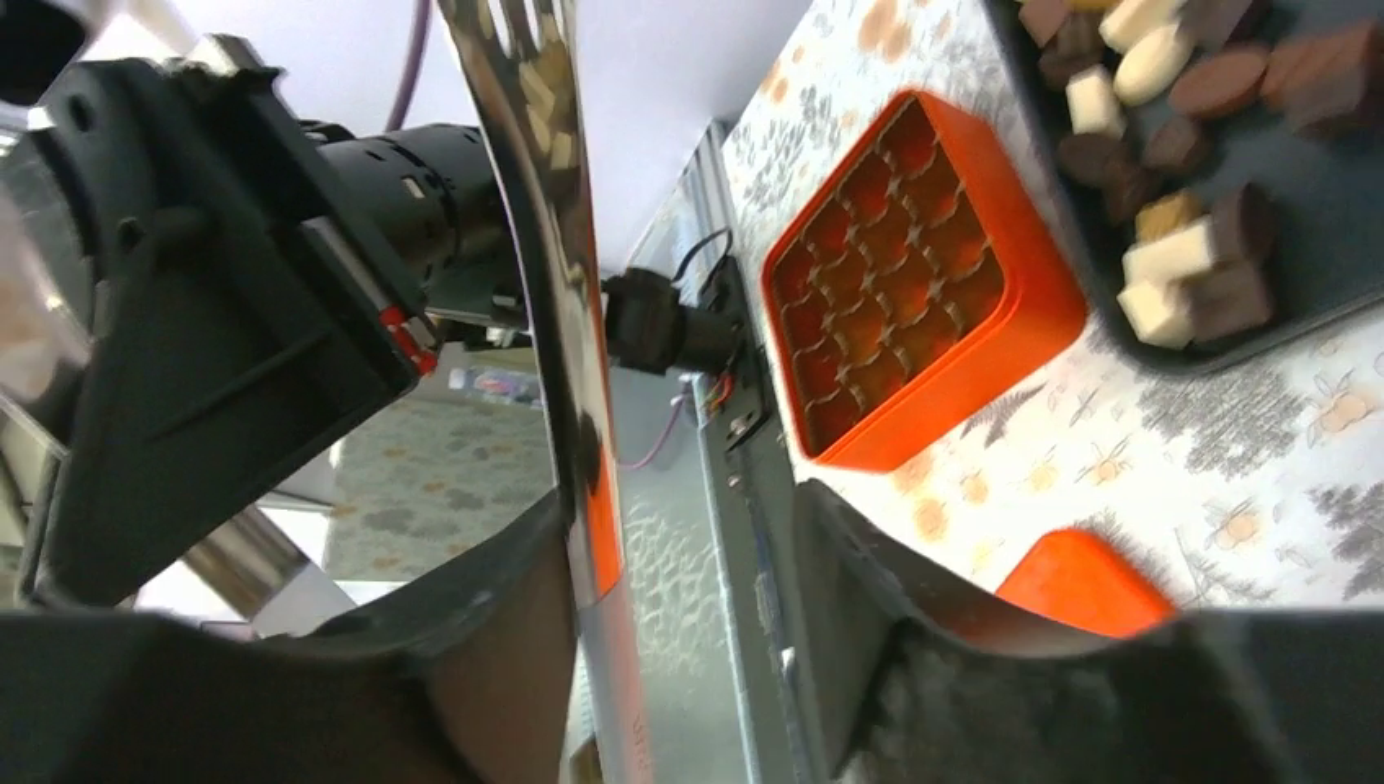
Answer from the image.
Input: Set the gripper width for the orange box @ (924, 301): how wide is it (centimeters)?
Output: 18.8 cm
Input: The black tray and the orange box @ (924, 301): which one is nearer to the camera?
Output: the black tray
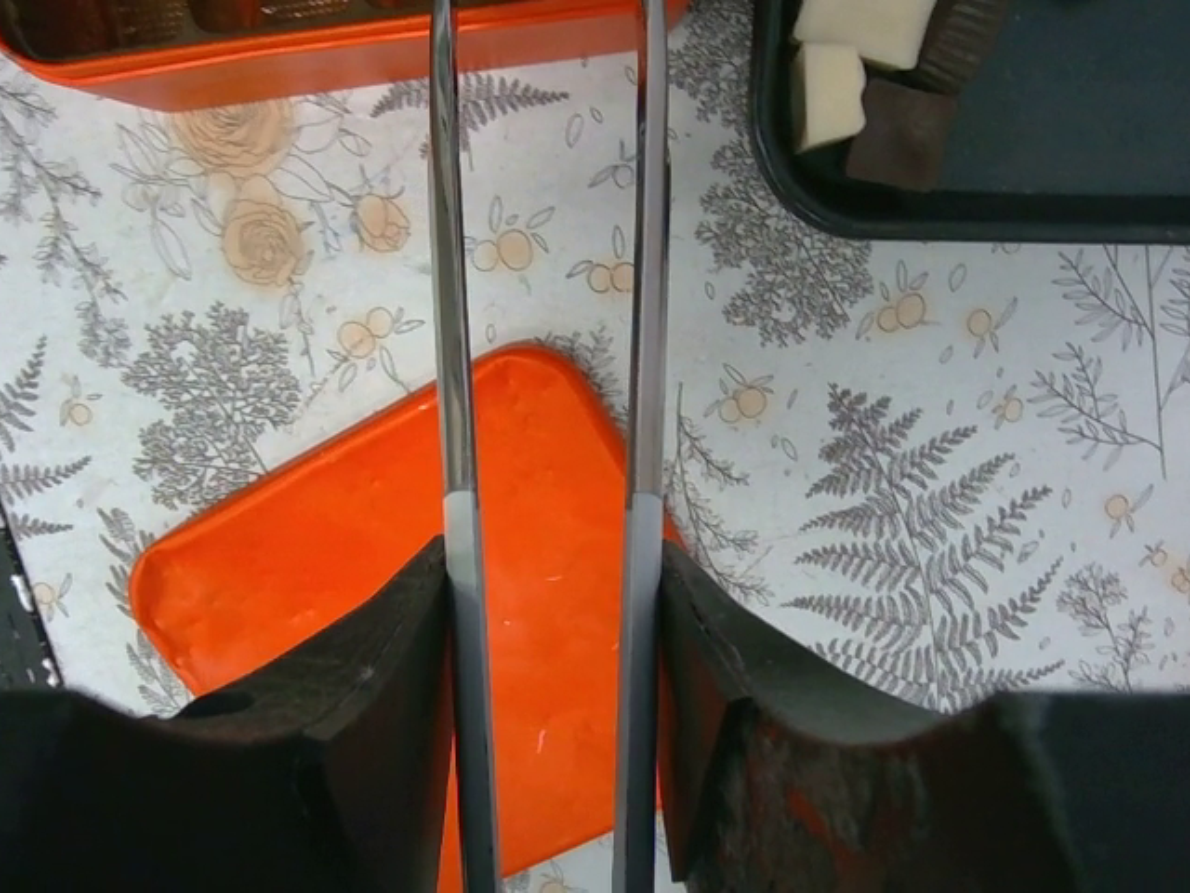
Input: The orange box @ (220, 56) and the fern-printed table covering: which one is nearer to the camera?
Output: the orange box
